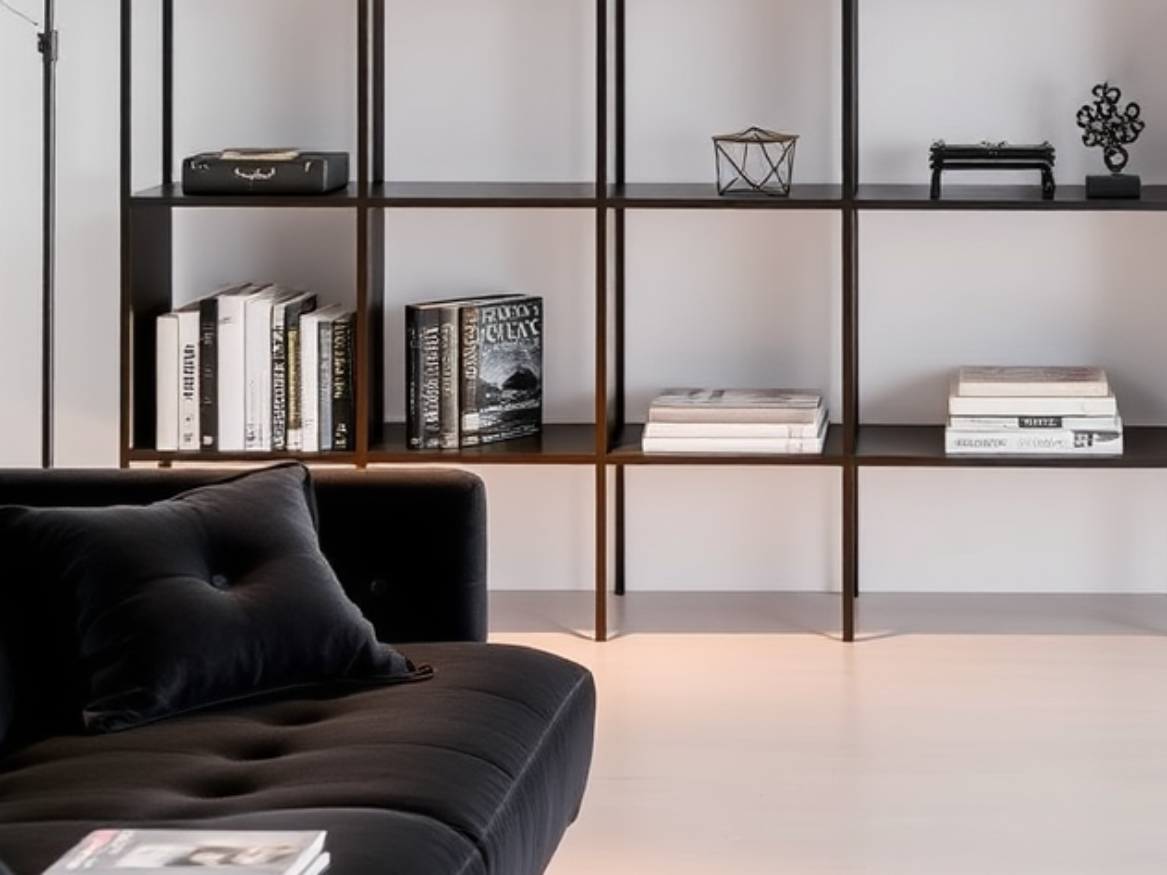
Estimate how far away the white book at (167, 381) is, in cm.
453.1
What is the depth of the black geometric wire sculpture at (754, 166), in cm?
471.5
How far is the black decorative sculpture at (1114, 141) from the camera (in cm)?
470.7
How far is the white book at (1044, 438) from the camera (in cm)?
450.0
